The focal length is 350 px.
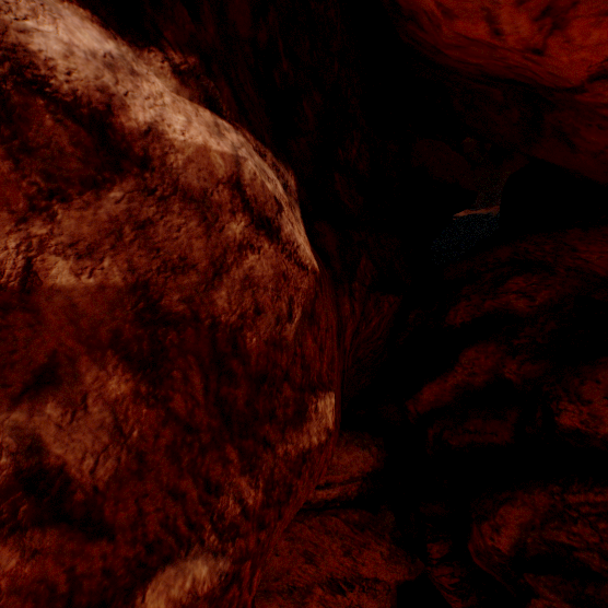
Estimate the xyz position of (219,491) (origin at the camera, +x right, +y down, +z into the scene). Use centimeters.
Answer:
(-72, 160, 308)

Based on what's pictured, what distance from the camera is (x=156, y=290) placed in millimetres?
2558

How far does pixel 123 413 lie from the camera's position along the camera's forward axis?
2.34 m

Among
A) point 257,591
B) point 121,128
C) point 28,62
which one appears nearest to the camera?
point 28,62

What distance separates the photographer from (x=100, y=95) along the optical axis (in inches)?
94.7

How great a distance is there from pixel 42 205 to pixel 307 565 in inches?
373

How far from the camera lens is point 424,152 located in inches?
501

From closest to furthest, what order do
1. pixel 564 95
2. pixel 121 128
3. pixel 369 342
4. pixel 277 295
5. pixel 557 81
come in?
pixel 121 128
pixel 277 295
pixel 557 81
pixel 564 95
pixel 369 342

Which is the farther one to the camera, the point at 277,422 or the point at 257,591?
the point at 257,591

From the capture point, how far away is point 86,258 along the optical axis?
2.20 meters

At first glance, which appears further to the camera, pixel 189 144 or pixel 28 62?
pixel 189 144

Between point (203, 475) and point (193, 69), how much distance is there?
384 cm

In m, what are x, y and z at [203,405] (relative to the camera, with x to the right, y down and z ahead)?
(-0.81, 0.82, 2.91)

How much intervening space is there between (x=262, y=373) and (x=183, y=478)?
3.57ft

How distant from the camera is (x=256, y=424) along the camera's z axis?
344 cm

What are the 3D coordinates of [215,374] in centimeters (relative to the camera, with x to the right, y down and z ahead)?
(-74, 59, 301)

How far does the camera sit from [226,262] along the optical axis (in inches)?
122

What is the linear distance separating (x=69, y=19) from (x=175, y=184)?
4.15 ft

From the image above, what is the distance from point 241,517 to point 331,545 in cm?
688

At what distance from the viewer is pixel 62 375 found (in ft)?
6.85

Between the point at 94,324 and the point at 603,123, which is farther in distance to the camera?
the point at 603,123

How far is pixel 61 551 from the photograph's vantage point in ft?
6.60

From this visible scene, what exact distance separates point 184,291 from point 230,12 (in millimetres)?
3813
